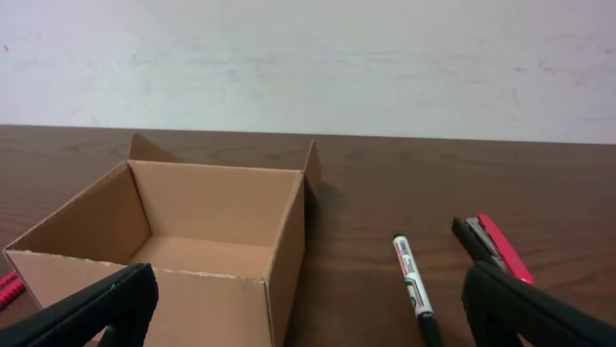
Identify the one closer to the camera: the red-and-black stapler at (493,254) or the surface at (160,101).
the red-and-black stapler at (493,254)

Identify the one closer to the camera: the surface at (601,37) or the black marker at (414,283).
the black marker at (414,283)

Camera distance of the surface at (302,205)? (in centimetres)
30.1 cm

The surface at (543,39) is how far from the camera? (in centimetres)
49.7 cm

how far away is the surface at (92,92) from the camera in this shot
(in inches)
25.7 in

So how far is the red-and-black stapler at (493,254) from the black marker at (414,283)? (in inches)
3.8 in

